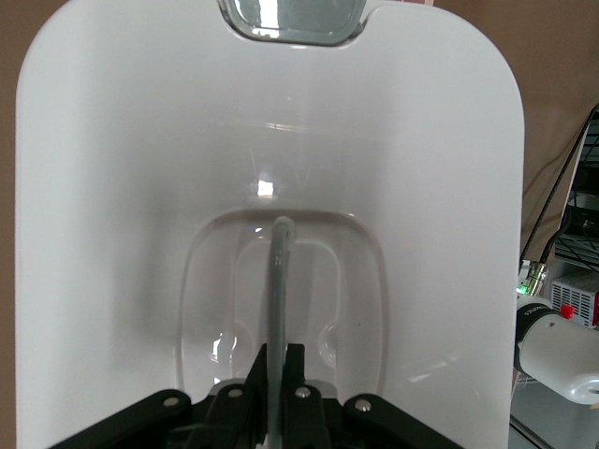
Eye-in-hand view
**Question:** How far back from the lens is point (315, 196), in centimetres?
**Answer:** 18.0 cm

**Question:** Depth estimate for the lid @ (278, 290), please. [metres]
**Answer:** 0.143 m

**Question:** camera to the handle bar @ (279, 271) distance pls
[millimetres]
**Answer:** 144 mm

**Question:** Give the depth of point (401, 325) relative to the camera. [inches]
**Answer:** 7.3 in

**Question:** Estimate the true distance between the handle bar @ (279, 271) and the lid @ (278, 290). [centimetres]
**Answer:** 0.7 cm

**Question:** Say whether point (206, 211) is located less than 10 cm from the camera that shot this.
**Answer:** no

